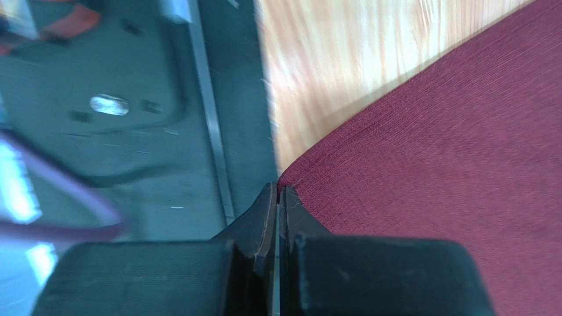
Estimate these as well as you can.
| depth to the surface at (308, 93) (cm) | 16 |
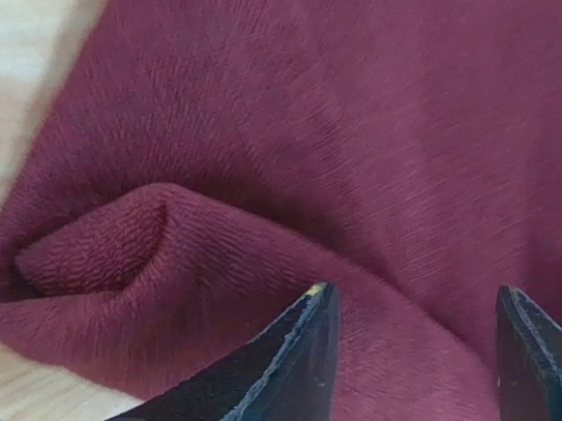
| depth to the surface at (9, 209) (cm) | 15 |
